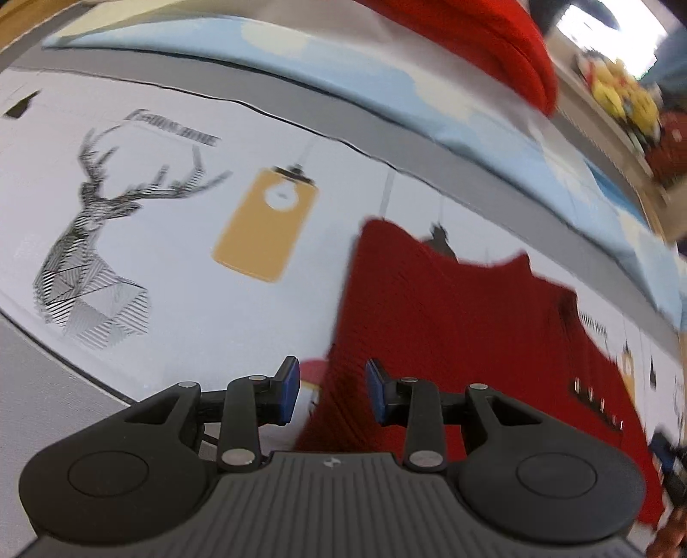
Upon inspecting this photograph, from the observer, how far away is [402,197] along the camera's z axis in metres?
0.32

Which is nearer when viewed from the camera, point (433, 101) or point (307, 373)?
point (307, 373)

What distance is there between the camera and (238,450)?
63 mm

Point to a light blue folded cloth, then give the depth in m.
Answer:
[344, 82], 0.370 m

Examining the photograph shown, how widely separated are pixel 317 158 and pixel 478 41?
1.212 ft

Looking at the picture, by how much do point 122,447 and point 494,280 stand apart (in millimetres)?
329

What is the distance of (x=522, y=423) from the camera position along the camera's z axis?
0.07m

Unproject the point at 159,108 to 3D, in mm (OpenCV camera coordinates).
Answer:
(-199, -201, 280)

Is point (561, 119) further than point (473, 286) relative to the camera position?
Yes

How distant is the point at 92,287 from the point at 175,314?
0.08m

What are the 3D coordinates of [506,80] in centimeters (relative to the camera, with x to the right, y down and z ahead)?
(29.7, -36.0, 41.3)

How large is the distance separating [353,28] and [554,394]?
581 mm

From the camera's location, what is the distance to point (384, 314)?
23.3 centimetres

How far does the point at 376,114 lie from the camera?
0.38 m

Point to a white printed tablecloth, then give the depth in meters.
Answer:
(180, 275), 0.222 meters

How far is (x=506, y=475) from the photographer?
0.05 meters

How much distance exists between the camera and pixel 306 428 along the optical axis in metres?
0.19

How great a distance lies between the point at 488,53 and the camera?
37.8cm

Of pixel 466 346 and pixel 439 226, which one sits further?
pixel 439 226

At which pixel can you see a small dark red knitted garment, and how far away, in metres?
(464, 326), 0.255 metres
